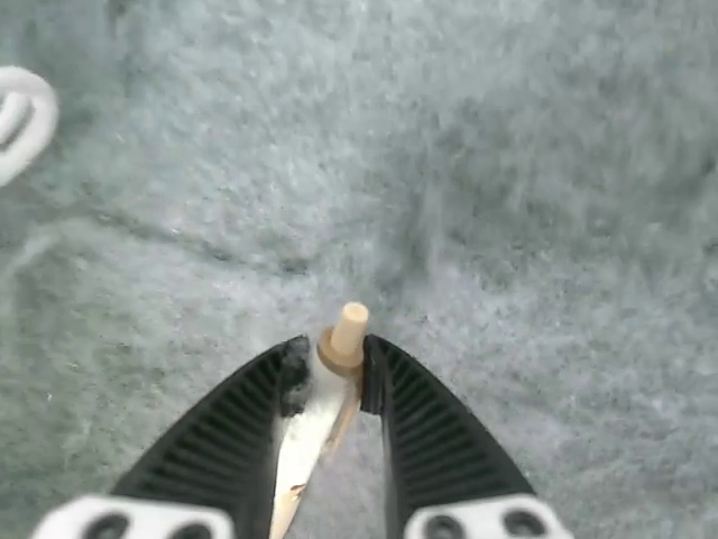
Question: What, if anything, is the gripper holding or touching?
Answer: A slender white and tan object

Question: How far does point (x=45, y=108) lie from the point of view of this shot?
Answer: 15.4 cm

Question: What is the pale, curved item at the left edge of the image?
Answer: It is a white, rounded, loop-like object that is only partly in view, so its exact identity is unclear.

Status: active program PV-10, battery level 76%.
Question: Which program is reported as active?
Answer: PV-10

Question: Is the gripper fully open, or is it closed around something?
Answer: Closed around something

